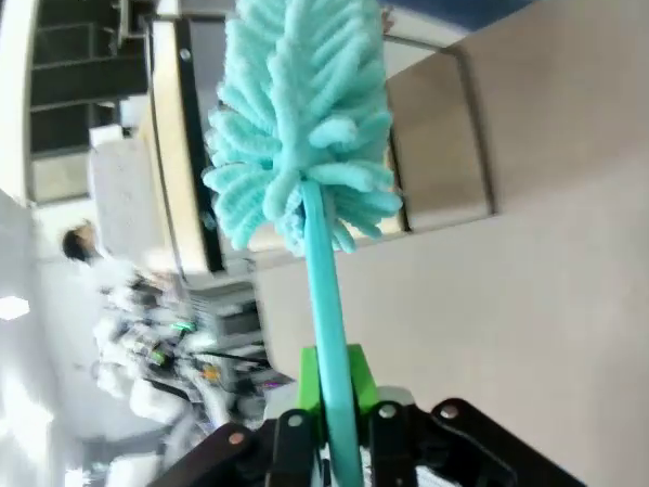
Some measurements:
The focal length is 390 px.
Camera distance of pixel (x=95, y=158)? Measure in mm. Digits only.
379

For this photo, is pixel (x=464, y=235) or pixel (x=69, y=105) closer to the camera?
pixel (x=464, y=235)

Estimate the camera's range to pixel (x=632, y=356). Measure in mm. Digits only.
302

Work out which of pixel (x=26, y=318) and pixel (x=432, y=88) is closer to the camera.
pixel (x=432, y=88)

Distance between pixel (x=69, y=105) and pixel (x=26, y=318) please
Measure in mm. Digits only.
3125

So how far away from us is pixel (x=193, y=484) in this picture? Measure in mm. Digits only.
80

